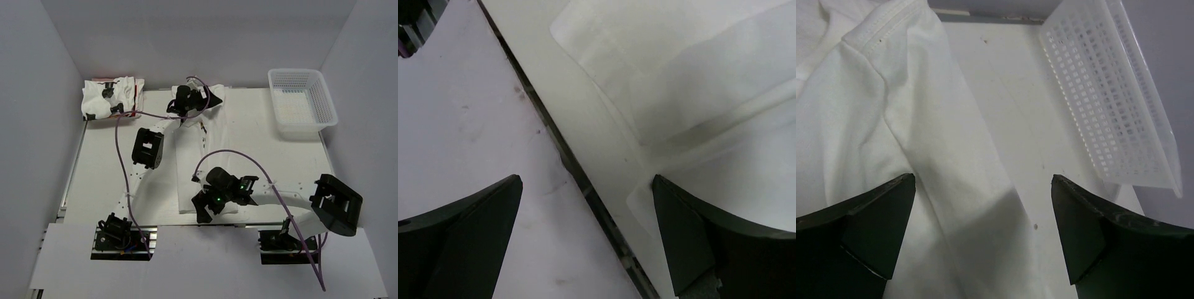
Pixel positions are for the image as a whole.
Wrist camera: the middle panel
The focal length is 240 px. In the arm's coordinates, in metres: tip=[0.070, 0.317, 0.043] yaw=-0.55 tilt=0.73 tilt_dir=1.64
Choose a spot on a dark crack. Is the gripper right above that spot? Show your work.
Dark crack: pixel (563, 156)
Spot straight below the gripper: (607, 165)
Gap right in the picture ≈ -0.039 m
Gap up in the picture ≈ 0.001 m
Picture right, in the arm's axes = (cos(yaw), sin(yaw)) = (cos(-0.55), sin(-0.55)) = (0.853, -0.523)
Picture up, in the arm's axes = (-sin(yaw), cos(yaw)) = (0.523, 0.853)
Move = gap right * picture right + gap up * picture up = -0.039 * (0.853, -0.523) + 0.001 * (0.523, 0.853) = (-0.033, 0.021) m
Goal = tip + move = (0.070, 0.317) + (-0.033, 0.021) = (0.037, 0.338) m
Length of the move = sqrt((-0.033)^2 + 0.021^2) = 0.039 m
Lined up (within 0.02 m)? 0.039 >= 0.02, so no
